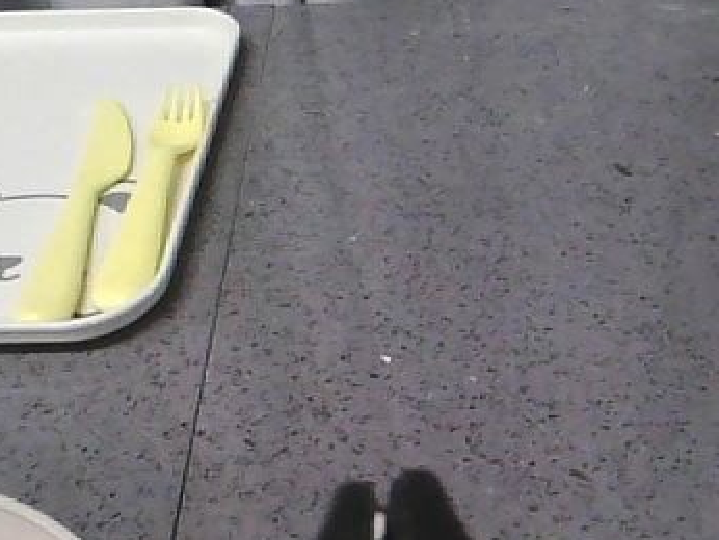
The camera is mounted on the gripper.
| distance from point (52, 129) to point (508, 426) (mm) | 280 |
| 3D distance between point (196, 25) and point (697, 447) (mm) | 369 |
| estimated depth of point (196, 25) (mm) | 570 |
| camera depth of point (52, 129) (mm) | 496 |
| point (508, 426) z-depth (mm) | 334 |
